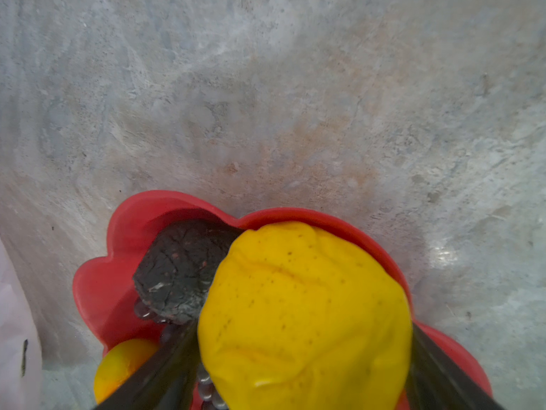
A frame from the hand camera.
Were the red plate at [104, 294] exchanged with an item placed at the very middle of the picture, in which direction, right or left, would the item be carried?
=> Left.
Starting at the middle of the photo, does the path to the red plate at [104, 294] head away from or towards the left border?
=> Towards.
